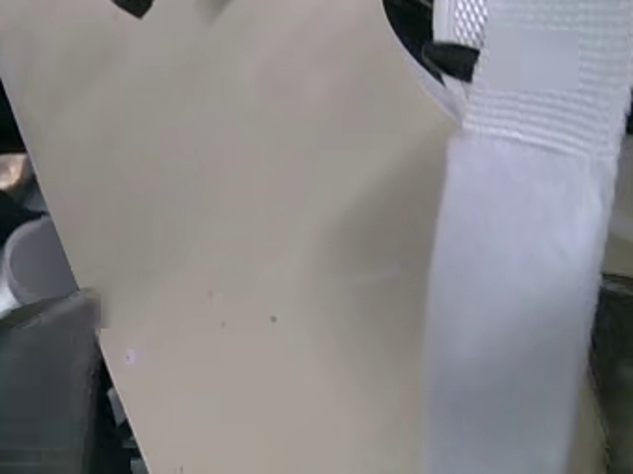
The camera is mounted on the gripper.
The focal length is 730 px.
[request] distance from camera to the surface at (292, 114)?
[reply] ~0.179 m
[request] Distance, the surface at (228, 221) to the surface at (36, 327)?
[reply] ~0.099 m
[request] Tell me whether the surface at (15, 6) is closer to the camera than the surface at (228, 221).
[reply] no
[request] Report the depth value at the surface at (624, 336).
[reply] ~0.086 m
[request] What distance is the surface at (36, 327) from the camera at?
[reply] ~0.083 m
